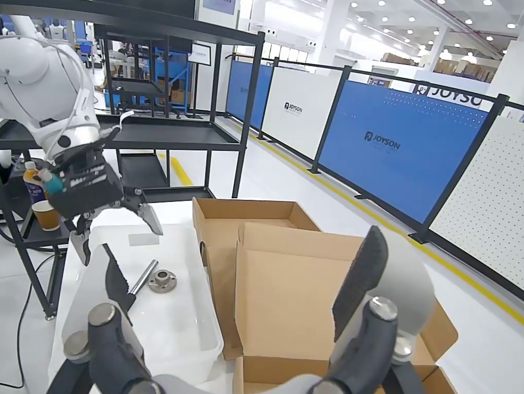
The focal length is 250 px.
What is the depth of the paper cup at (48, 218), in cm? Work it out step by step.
Actual span ≈ 13.3 cm
Edges: (40, 201), (54, 229)
Apparent span = sqrt((54 - 40)^2 + (229 - 201)^2) = 31 px
Depth = focal length * actual span / apparent span = 250 * 13.3 / 31 = 107.3 cm
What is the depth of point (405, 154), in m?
2.05
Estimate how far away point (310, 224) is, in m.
0.68
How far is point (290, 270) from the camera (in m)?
0.45
